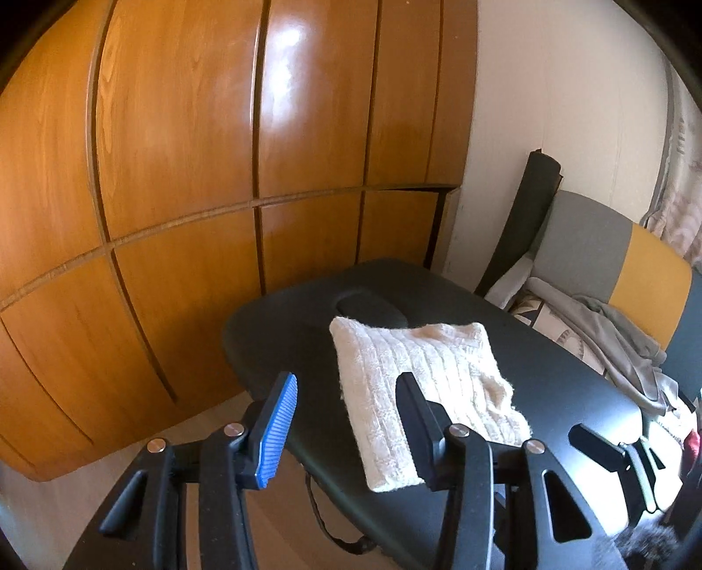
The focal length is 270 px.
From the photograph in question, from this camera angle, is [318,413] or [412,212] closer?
[318,413]

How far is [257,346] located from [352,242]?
51.3cm

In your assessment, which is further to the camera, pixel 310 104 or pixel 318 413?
pixel 310 104

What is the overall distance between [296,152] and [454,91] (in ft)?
2.78

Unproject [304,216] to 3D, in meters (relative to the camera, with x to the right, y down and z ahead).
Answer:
(-0.109, -0.231, 0.679)

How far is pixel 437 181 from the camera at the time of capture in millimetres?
1029

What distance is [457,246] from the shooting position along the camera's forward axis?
140.5 centimetres

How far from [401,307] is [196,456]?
0.56 meters

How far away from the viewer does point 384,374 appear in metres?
0.30

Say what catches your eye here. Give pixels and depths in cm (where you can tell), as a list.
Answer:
- cream ribbed knit garment [454,376]: 30.4 cm
- couch [614,250]
- black padded table [548,377]: 41.9 cm
- rolled black mat [527,219]: 93.6 cm

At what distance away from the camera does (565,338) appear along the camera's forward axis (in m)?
0.64

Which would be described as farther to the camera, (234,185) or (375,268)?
(375,268)

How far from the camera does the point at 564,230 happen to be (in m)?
0.79

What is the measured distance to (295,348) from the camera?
1.500ft

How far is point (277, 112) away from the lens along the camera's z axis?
18.59 inches

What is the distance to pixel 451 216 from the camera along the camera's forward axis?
4.102ft

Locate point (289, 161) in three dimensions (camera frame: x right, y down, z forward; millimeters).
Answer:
(-133, -337, 563)

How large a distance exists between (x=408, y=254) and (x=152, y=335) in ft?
3.22
